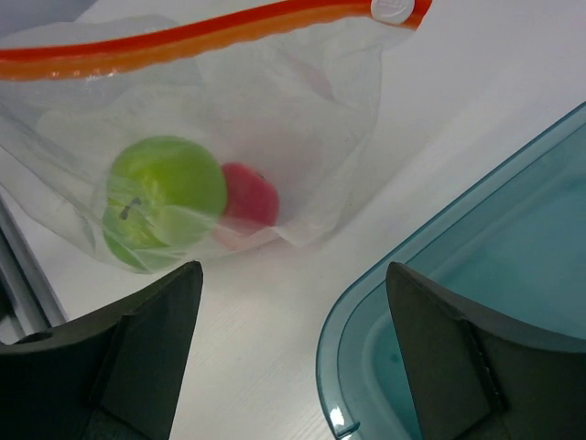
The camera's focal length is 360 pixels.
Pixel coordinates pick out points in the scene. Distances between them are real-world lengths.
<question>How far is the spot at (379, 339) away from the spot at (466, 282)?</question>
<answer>I get 9.4 centimetres.</answer>
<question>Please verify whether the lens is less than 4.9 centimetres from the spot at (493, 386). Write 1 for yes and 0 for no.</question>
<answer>0</answer>
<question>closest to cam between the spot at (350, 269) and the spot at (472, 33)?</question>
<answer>The spot at (350, 269) is closest.</answer>
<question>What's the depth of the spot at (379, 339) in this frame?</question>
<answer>Roughly 32.5 centimetres from the viewpoint.</answer>
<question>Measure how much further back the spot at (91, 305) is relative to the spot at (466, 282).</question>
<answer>The spot at (91, 305) is farther by 8.1 centimetres.</answer>
